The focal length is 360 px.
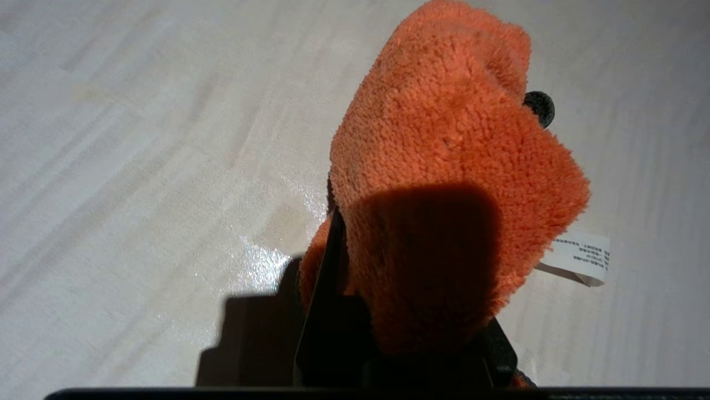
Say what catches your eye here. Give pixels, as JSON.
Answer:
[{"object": "wet sheen", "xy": [260, 256]}, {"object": "white tag", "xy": [579, 258]}, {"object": "orange cloth", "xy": [444, 166]}]

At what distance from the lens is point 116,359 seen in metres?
0.098

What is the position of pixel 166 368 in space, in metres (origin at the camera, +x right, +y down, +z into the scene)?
(-0.053, 0.047, 0.099)

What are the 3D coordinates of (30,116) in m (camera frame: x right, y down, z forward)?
(-0.105, -0.027, 0.114)

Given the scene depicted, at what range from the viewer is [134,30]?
0.126 m

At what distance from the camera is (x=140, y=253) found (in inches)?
4.19

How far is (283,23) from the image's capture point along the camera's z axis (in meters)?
0.132

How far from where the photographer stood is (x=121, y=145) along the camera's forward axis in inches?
4.53

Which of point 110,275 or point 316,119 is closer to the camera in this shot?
point 110,275

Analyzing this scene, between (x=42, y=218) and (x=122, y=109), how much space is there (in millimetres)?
41

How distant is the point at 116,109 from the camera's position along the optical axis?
118 mm

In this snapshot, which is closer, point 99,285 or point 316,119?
point 99,285

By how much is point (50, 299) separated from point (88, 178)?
0.121ft

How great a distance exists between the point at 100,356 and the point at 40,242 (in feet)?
0.126

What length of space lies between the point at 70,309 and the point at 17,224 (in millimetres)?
31

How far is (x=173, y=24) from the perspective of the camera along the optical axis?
0.420ft

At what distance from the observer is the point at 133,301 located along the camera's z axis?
10.3 cm
